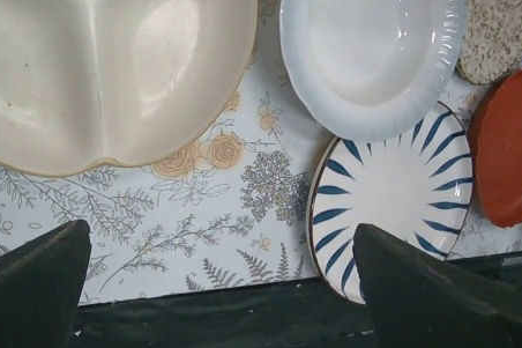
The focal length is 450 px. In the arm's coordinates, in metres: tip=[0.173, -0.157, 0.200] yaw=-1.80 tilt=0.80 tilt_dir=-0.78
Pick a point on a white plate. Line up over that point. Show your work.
White plate: pixel (374, 7)
Going straight down, the gripper lands at: (109, 162)
Error right in the image ~ 0.222 m
Error up in the image ~ 0.107 m
Image right, in the arm's axes = (cos(yaw), sin(yaw)) = (cos(-1.80), sin(-1.80)) = (-0.227, -0.974)
Image up, in the arm's axes = (-sin(yaw), cos(yaw)) = (0.974, -0.227)
Move = error right * image right + error up * image up = 0.222 * (-0.227, -0.974) + 0.107 * (0.974, -0.227) = (0.054, -0.241) m
Target = tip + move = (0.173, -0.157) + (0.054, -0.241) = (0.227, -0.398) m
Length of the move = sqrt(0.054**2 + (-0.241)**2) = 0.247 m
Lined up before the move (within 0.02 m)? 0.247 >= 0.02, so no
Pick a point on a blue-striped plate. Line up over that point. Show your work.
Blue-striped plate: pixel (408, 185)
Going straight down, the gripper lands at: (109, 162)
Error right in the image ~ 0.291 m
Error up in the image ~ -0.050 m
Image right, in the arm's axes = (cos(yaw), sin(yaw)) = (cos(-1.80), sin(-1.80)) = (-0.227, -0.974)
Image up, in the arm's axes = (-sin(yaw), cos(yaw)) = (0.974, -0.227)
Move = error right * image right + error up * image up = 0.291 * (-0.227, -0.974) + (-0.050) * (0.974, -0.227) = (-0.115, -0.272) m
Target = tip + move = (0.173, -0.157) + (-0.115, -0.272) = (0.058, -0.429) m
Length of the move = sqrt((-0.115)**2 + (-0.272)**2) = 0.295 m
Lined up before the move (within 0.02 m)? 0.295 >= 0.02, so no
